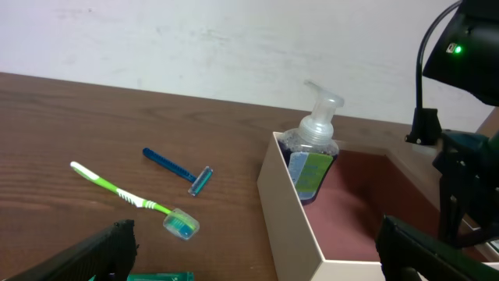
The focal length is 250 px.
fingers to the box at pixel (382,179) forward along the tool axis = 0.253 meters
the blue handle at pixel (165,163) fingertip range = 0.304 meters
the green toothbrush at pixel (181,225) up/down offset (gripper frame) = down 0.140 meters
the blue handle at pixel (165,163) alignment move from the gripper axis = left 0.126 meters and down 0.121 meters
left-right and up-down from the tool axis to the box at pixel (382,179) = right 0.202 meters and down 0.152 meters
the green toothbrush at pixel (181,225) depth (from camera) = 0.288 meters
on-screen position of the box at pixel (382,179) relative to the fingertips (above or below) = above
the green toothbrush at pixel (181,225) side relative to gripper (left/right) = left
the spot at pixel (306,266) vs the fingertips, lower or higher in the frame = lower
